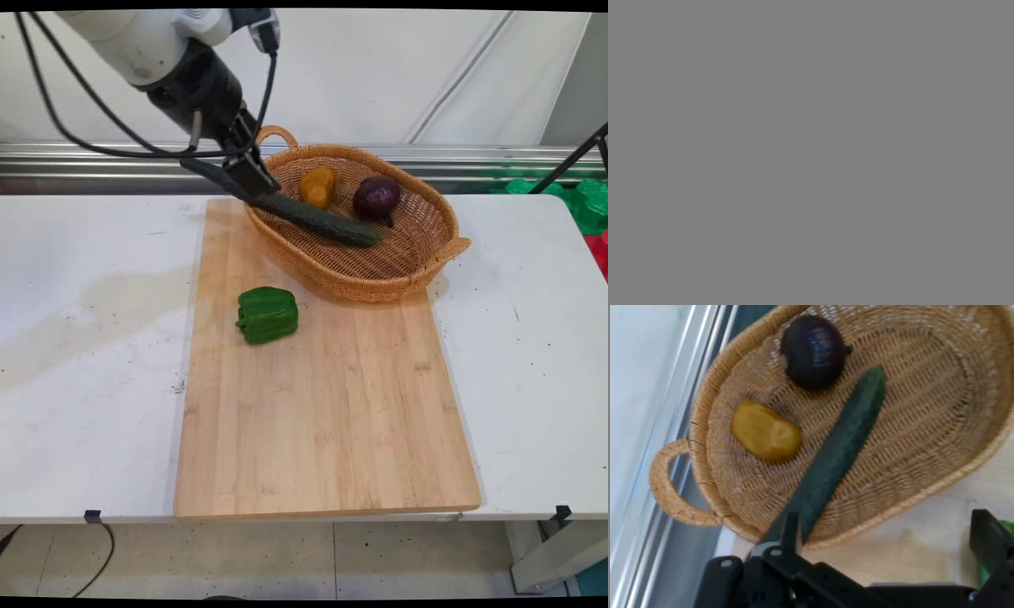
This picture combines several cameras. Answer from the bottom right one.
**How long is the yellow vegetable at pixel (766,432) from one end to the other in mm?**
88

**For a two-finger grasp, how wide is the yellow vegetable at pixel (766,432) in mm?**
53

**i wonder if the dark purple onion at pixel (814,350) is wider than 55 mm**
yep

